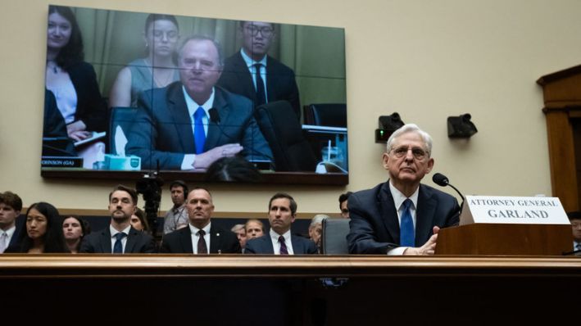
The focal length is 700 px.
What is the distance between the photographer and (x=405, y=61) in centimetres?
771

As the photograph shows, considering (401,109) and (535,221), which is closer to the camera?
(535,221)

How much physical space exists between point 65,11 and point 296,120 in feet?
8.19

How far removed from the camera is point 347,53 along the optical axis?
24.9 feet

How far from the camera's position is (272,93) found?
7.18m

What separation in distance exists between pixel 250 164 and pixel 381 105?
1.62 meters

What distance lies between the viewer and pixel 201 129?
696 centimetres

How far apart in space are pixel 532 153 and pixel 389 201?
5.67 m

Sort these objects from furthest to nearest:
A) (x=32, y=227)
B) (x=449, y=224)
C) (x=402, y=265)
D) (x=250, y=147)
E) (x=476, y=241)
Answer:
(x=250, y=147)
(x=32, y=227)
(x=449, y=224)
(x=476, y=241)
(x=402, y=265)

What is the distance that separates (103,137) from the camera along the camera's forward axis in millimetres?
6684

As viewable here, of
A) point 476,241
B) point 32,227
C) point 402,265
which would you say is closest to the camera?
point 402,265

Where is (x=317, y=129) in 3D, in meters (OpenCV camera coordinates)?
(0.28, -0.35, 7.20)

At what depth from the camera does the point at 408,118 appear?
7.60 metres

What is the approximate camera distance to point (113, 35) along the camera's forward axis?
6.90 meters

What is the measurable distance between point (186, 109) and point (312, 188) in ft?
4.94

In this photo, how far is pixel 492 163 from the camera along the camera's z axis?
7711 millimetres

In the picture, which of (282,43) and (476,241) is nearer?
(476,241)

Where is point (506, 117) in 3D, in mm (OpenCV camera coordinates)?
(2404, -505, 7820)

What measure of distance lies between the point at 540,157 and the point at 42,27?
17.9ft

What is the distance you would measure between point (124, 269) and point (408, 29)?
6.89m

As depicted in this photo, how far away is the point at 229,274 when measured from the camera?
134 centimetres

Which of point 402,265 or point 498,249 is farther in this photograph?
point 498,249

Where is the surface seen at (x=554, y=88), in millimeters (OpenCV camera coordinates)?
(2947, -828, 7859)
